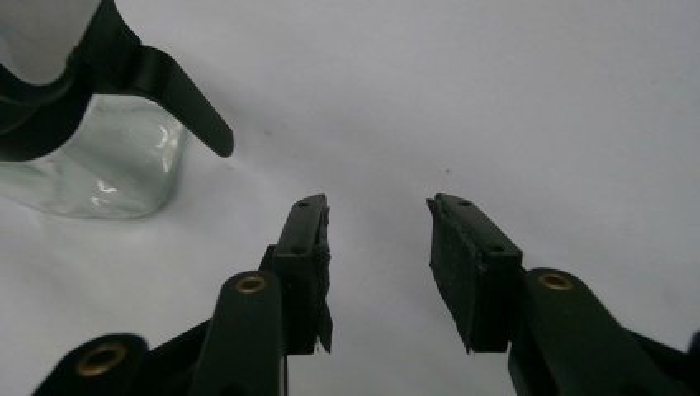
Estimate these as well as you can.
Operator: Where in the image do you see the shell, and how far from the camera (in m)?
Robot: This photo doesn't show any shell.
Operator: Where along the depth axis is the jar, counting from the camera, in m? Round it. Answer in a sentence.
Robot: The camera is 0.19 m from the jar.
